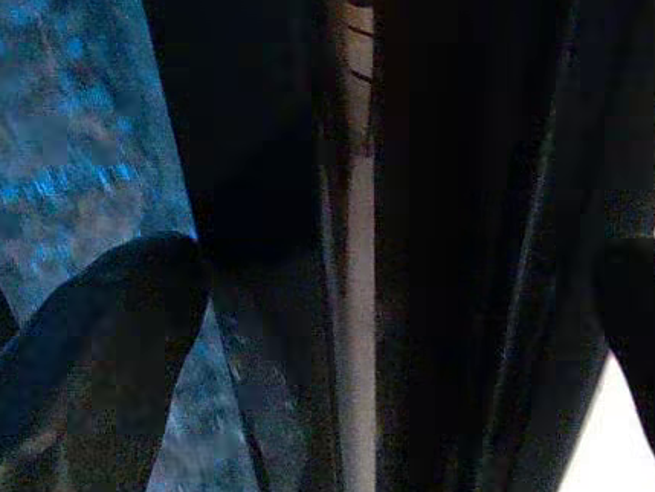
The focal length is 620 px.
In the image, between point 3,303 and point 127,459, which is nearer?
point 127,459

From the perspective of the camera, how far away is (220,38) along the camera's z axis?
7.1 cm

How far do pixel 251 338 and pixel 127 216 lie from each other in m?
0.03

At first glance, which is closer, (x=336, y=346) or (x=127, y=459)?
(x=127, y=459)

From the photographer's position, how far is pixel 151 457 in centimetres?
8.6

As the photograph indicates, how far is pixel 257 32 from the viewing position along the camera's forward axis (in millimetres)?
70

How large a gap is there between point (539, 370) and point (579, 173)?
4.6 cm

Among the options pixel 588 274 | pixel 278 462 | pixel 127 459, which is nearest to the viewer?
pixel 127 459

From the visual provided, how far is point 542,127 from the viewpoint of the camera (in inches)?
3.55

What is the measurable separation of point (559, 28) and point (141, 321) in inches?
2.56

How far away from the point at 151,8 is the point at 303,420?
76 mm

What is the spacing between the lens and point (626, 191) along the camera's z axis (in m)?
0.09

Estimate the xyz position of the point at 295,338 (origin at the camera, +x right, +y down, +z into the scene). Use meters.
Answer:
(-0.005, 0.015, 0.103)

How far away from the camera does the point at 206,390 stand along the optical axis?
13.1 cm

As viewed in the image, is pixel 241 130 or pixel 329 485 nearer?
pixel 241 130

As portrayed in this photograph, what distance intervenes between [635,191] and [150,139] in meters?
0.08

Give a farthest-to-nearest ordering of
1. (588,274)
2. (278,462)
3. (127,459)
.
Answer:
(278,462) > (588,274) > (127,459)

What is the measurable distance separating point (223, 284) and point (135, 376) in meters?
0.03

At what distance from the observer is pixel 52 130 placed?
92 millimetres

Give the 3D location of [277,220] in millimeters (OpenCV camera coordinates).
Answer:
(-7, -4, 86)

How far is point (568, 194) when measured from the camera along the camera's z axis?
0.299ft

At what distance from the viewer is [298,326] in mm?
100

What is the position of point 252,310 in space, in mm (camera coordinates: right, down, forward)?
(-12, 10, 101)
